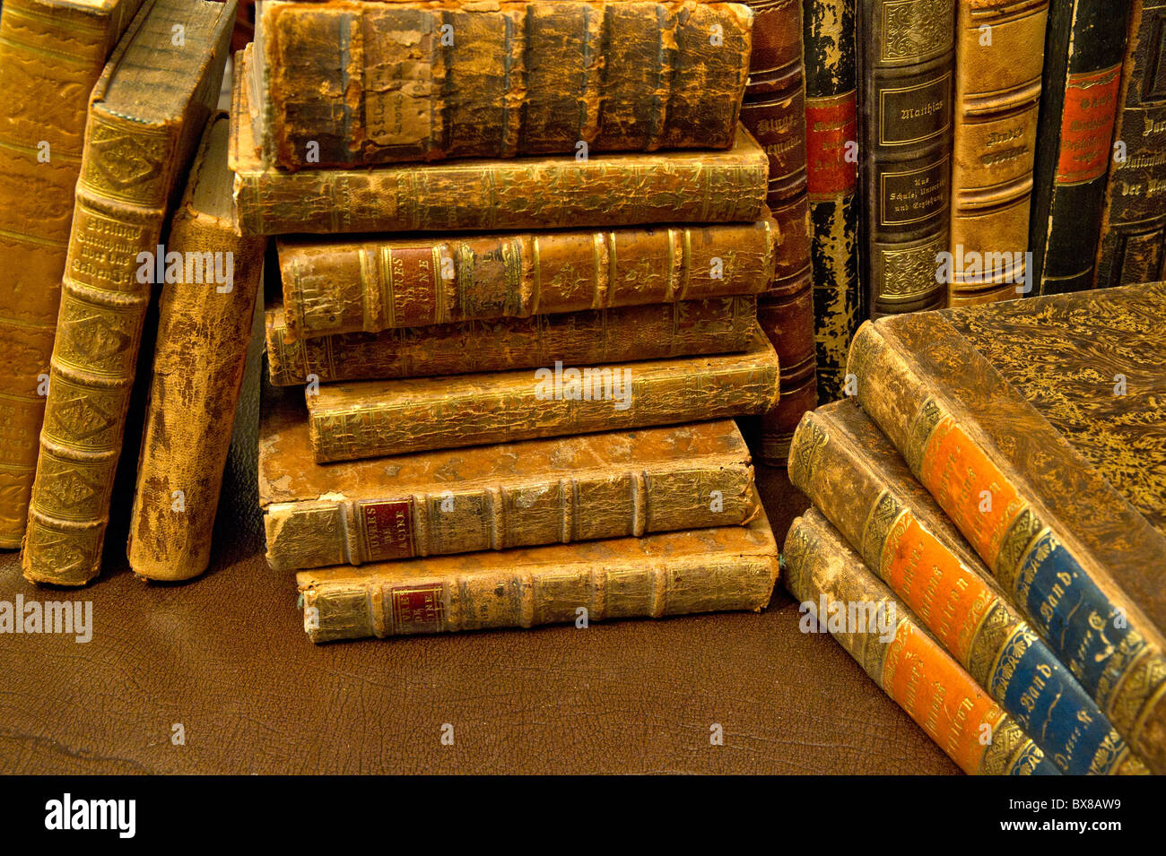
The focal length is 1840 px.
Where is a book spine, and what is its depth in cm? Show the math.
Location: (513, 276)
Edges: (286, 290), (772, 255)
Size in pixels = sqrt((772 - 286)^2 + (290 - 255)^2) = 487 px
Physical size ≈ 17.8 cm
Distance from the camera = focal length * physical size / size in pixels = 1840 * 17.8 / 487 = 67.3 cm
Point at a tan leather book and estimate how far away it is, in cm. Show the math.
Location: (497, 190)
Edges: (236, 190), (762, 190)
Size in pixels = 762 - 236 = 526 px
Physical size ≈ 18.9 cm
Distance from the camera = focal length * physical size / size in pixels = 1840 * 18.9 / 526 = 66.1 cm
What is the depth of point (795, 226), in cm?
75.8
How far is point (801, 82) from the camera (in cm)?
73.3
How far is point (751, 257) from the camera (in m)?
0.69
